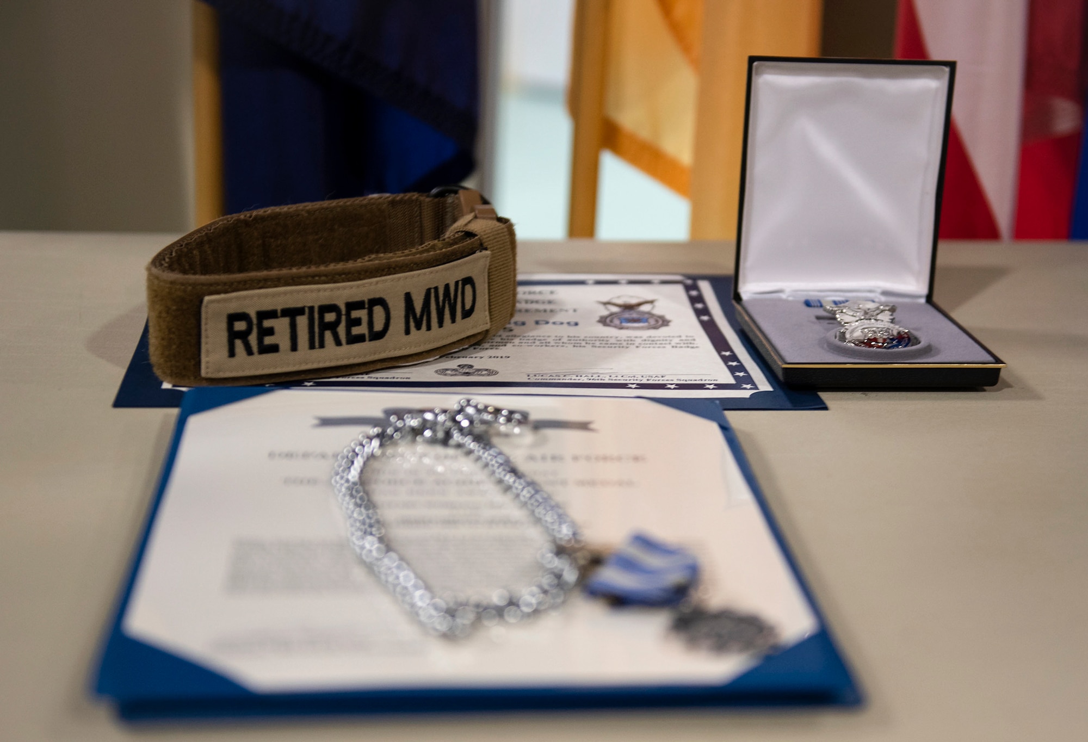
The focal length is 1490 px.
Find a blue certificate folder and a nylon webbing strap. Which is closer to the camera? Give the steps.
Blue certificate folder: pixel (225, 697), depth ≈ 57.5 cm
Nylon webbing strap: pixel (329, 288), depth ≈ 79.7 cm
Comparison: 57.5 < 79.7
Closer: blue certificate folder
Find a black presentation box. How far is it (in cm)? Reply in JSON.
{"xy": [847, 220], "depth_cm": 98.5}
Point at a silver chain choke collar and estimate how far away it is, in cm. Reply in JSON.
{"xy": [504, 473], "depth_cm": 70.1}
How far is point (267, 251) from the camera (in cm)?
94.7
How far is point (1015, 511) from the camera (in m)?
0.728
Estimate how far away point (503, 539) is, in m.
0.658
